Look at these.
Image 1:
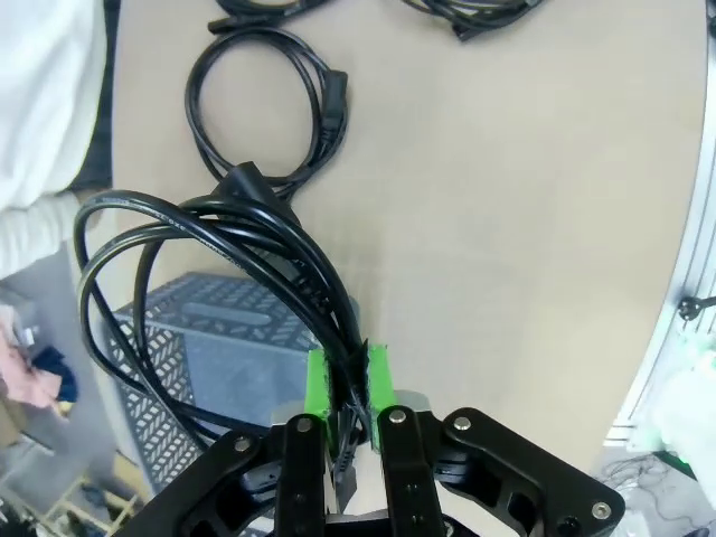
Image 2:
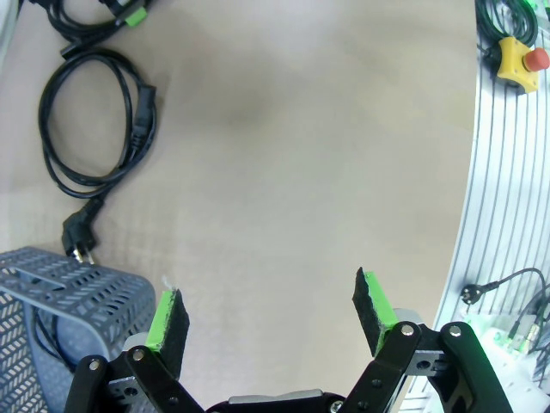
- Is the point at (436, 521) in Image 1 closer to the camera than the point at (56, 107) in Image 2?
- Yes.
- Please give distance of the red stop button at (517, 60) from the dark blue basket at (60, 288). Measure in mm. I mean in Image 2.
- ~675 mm.
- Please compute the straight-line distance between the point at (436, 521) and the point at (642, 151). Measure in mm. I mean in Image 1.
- ~361 mm.
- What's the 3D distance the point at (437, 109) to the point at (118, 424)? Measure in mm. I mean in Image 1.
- ~2379 mm.
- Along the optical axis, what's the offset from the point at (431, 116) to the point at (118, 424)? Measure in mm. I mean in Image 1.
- ~1607 mm.
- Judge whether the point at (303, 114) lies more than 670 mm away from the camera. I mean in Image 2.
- No.
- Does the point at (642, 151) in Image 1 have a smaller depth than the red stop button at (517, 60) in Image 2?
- Yes.
